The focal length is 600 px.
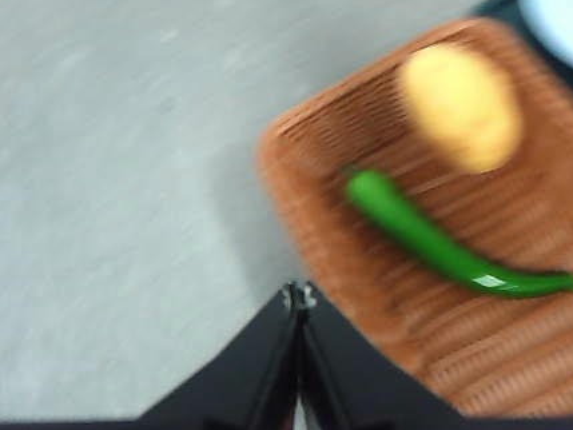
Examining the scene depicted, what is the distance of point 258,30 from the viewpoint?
1.866 ft

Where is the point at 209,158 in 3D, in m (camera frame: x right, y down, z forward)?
(-0.068, -0.050, 0.530)

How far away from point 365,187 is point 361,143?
57 millimetres

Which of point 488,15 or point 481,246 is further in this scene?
point 488,15

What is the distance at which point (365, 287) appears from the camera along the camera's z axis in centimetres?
40.4

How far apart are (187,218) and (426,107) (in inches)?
8.76

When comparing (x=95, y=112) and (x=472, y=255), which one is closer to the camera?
(x=472, y=255)

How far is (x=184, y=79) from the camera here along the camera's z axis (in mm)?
576

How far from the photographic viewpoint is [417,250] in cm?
39.9

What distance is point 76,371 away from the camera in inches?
19.30

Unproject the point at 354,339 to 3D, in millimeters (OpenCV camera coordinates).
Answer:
(11, 21, 102)

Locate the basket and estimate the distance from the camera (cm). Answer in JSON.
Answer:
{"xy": [557, 326], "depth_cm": 37.6}

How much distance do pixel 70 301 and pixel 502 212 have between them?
1.161 feet

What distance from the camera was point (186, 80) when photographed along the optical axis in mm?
574

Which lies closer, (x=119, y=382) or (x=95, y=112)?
(x=119, y=382)

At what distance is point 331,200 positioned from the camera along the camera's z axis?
45.7cm

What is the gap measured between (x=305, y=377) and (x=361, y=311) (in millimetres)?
265

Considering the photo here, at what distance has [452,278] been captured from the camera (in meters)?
0.392
